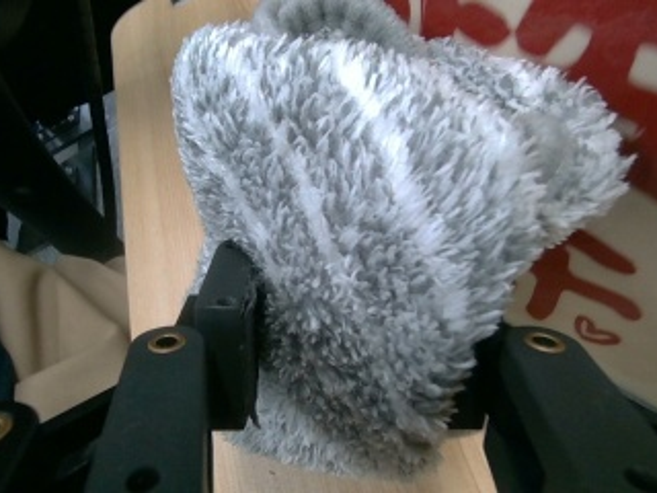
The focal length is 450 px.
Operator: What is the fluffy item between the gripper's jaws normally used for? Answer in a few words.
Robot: Cleaning or wiping surfaces
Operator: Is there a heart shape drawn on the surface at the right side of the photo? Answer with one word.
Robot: Yes
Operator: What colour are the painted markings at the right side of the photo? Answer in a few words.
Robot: Red
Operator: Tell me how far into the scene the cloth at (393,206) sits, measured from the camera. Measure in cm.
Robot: 7.3
